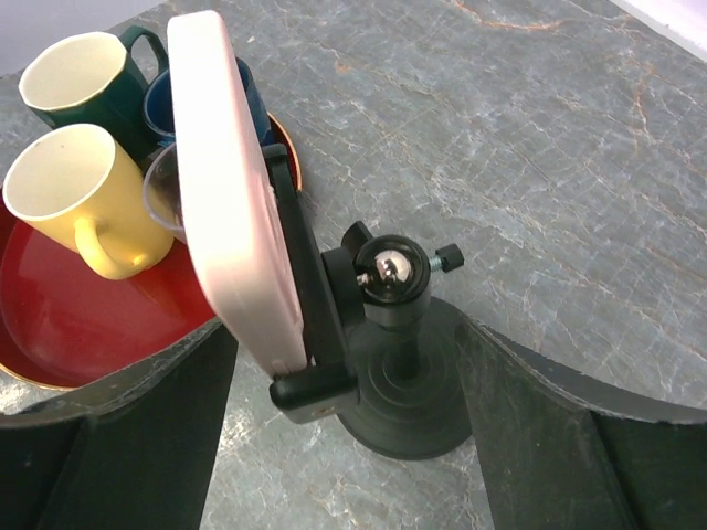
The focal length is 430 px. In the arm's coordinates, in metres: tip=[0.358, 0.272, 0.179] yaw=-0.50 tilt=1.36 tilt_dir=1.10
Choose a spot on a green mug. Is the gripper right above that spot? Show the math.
Green mug: pixel (83, 69)
Going straight down, the gripper lands at: (345, 326)
Error right in the image ≈ -0.217 m
Error up in the image ≈ 0.244 m
Image right, in the arm's axes = (cos(yaw), sin(yaw)) = (cos(-0.50), sin(-0.50)) = (0.878, -0.479)
Image up, in the arm's axes = (-sin(yaw), cos(yaw)) = (0.479, 0.878)
Move = error right * image right + error up * image up = -0.217 * (0.878, -0.479) + 0.244 * (0.479, 0.878) = (-0.074, 0.318) m
Goal = tip + move = (0.358, 0.272) + (-0.074, 0.318) = (0.284, 0.590) m
Length of the move = sqrt((-0.074)^2 + 0.318^2) = 0.326 m
Lined up (within 0.02 m)? 0.326 >= 0.02, so no
